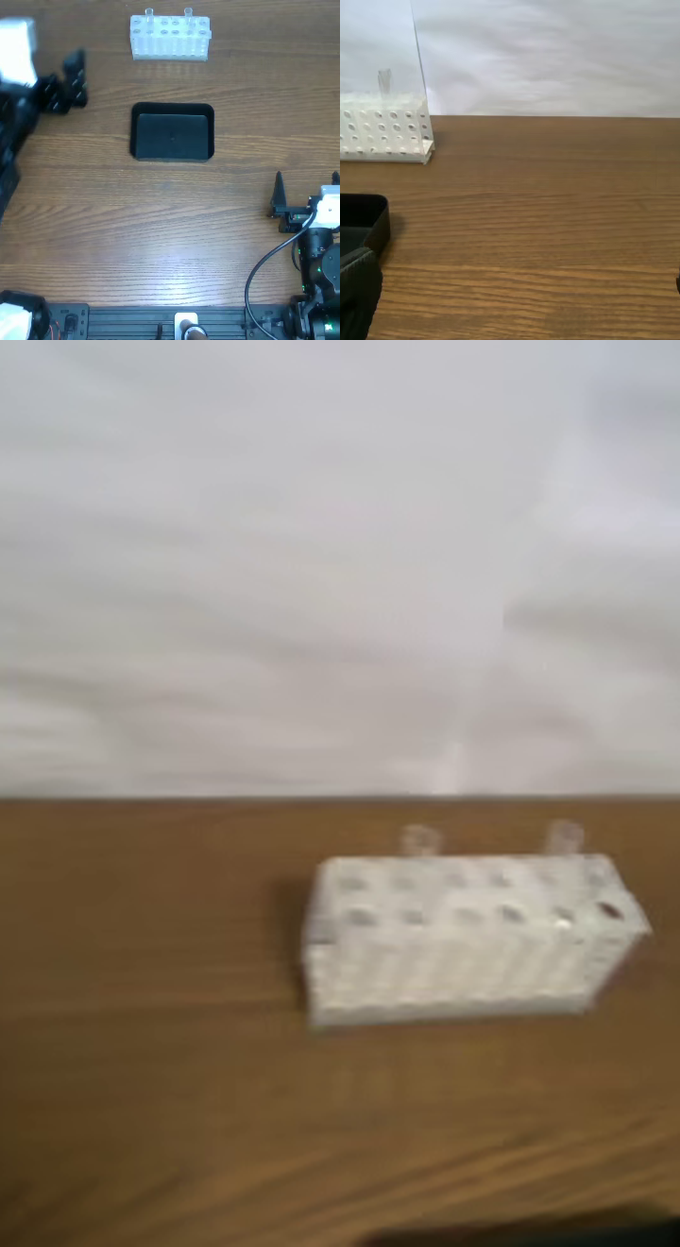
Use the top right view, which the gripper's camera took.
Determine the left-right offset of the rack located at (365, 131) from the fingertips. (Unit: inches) Left: 9.6 inches
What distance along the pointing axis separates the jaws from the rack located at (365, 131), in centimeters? 34.5 centimeters
